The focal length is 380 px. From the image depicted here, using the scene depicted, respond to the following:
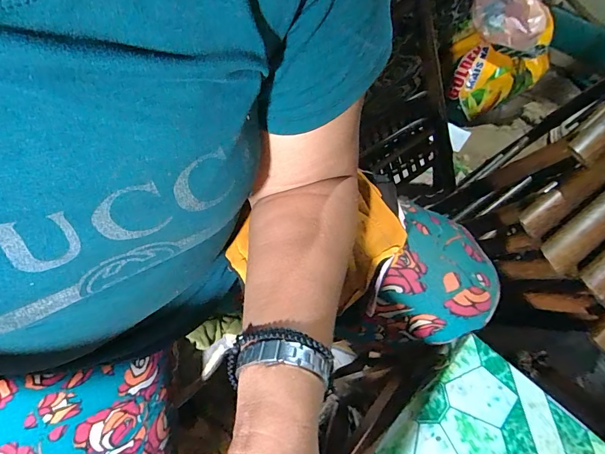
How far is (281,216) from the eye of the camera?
0.961 feet

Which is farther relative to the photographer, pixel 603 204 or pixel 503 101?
pixel 503 101

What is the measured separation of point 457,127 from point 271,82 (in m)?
1.128

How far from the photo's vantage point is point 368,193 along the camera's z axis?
1.203 ft

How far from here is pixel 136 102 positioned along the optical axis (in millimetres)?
161

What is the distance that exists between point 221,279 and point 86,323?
12.7cm

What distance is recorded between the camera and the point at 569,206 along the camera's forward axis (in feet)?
1.394

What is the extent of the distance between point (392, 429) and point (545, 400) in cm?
12.4

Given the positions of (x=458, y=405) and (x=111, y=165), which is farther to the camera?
(x=458, y=405)

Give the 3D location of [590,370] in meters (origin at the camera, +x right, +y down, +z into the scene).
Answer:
(0.358, 0.180, 0.525)

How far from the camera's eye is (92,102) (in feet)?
0.496

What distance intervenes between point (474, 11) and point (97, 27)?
129.4 cm

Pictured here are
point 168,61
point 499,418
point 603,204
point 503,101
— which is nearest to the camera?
point 168,61

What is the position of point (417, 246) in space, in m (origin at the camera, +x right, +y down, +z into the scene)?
(0.101, 0.017, 0.356)

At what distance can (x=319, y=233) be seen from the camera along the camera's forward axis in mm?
282

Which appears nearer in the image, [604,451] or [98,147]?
[98,147]

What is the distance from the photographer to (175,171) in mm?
194

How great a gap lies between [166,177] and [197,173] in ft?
0.057

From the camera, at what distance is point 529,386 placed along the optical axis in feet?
1.126

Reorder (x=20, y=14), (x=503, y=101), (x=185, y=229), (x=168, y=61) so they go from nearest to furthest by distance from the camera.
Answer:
1. (x=20, y=14)
2. (x=168, y=61)
3. (x=185, y=229)
4. (x=503, y=101)

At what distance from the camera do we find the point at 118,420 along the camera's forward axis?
1.133ft

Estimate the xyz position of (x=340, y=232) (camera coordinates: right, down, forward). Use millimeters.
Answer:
(28, 4, 296)

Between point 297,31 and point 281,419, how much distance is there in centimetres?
19.9
